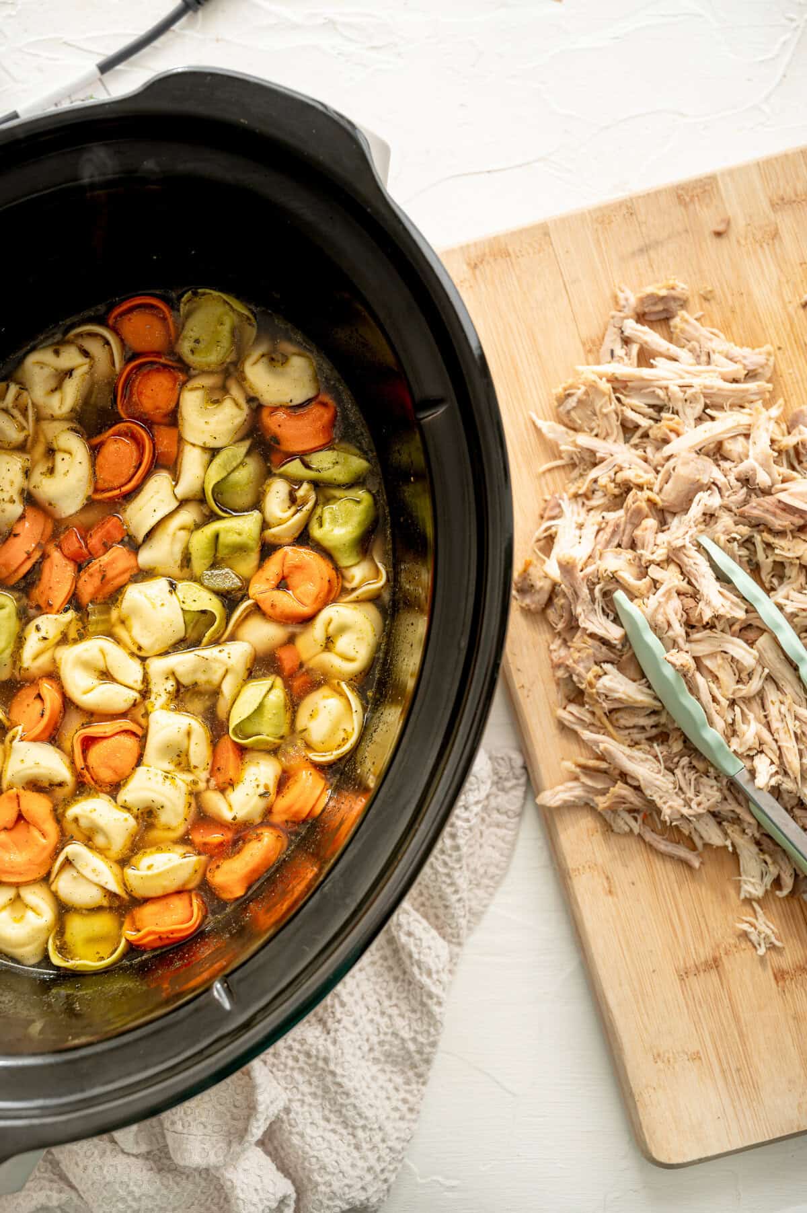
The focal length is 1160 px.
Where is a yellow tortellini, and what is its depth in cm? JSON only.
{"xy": [202, 673], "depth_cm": 36.1}
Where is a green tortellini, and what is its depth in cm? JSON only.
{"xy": [327, 466], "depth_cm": 36.2}
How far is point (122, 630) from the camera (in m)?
0.361
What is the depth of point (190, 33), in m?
0.395
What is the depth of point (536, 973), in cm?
38.4
